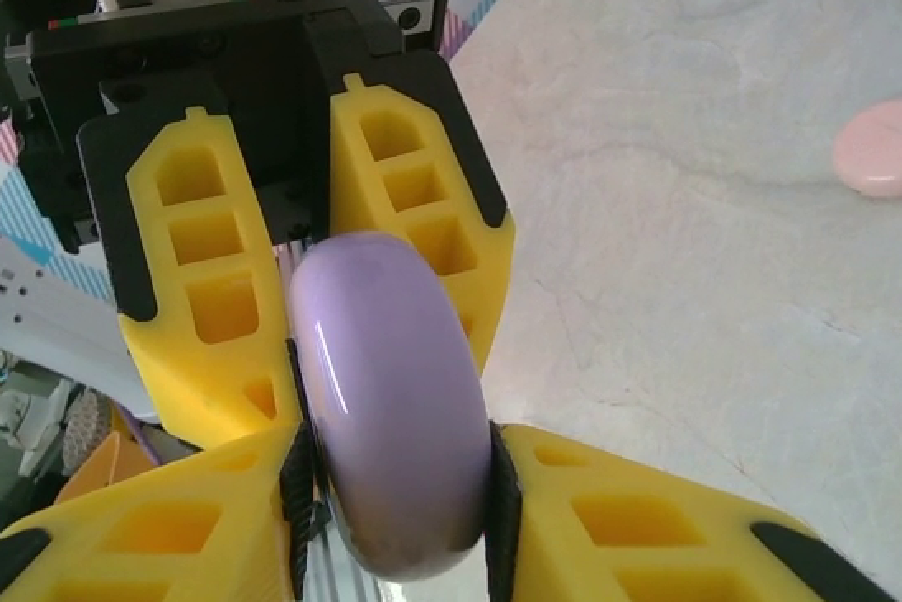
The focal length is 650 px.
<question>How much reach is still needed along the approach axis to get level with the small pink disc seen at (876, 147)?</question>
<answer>21.9 cm</answer>
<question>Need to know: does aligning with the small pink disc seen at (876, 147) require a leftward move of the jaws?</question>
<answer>No</answer>
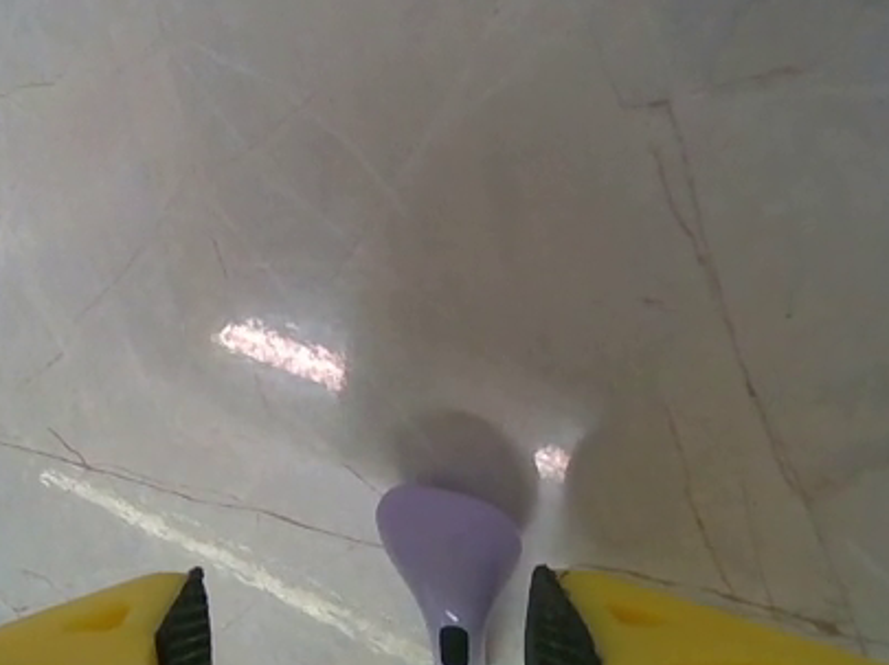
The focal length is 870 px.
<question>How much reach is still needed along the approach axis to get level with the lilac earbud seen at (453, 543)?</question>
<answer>0.8 cm</answer>
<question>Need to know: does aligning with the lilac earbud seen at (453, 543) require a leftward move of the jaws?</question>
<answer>No</answer>
